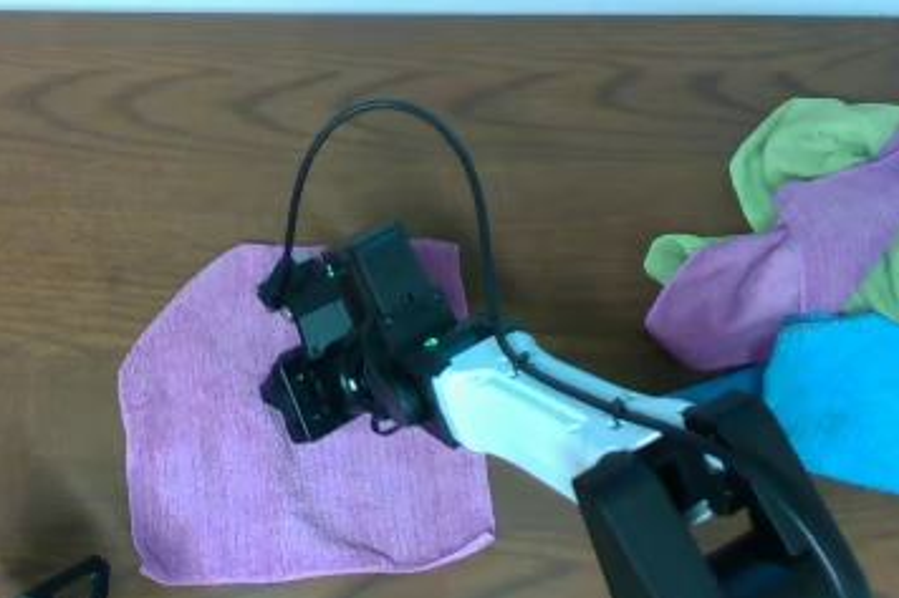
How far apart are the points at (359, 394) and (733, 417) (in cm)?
33.6
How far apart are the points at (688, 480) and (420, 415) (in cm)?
20.4
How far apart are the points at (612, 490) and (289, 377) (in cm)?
36.3
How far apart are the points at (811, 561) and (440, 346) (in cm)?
26.2
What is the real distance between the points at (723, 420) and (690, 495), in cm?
4.4
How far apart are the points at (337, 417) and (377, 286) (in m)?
0.144
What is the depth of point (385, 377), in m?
0.735
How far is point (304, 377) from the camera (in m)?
0.834
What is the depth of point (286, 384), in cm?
82.6
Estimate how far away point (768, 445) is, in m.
0.508
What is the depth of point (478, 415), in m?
0.652
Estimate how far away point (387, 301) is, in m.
0.738
